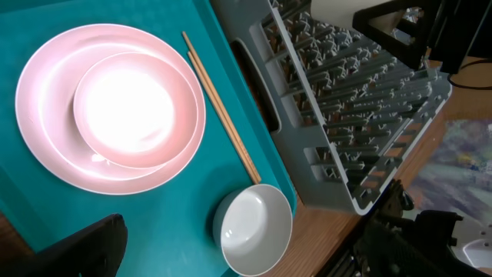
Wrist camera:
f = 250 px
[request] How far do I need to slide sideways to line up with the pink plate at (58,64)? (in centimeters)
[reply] Lining my fingers up with the pink plate at (58,64) takes a sideways move of 18.9 centimeters to the left.
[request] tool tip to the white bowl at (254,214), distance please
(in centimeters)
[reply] The Euclidean distance from the gripper fingertips to the white bowl at (254,214) is 29.8 centimeters.
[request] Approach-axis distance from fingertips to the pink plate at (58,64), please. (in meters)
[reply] The axial distance from the jaws to the pink plate at (58,64) is 0.185 meters.
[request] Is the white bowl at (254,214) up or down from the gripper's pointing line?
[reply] To aim directly at the white bowl at (254,214), the end effector must shift, in its own frame, down.
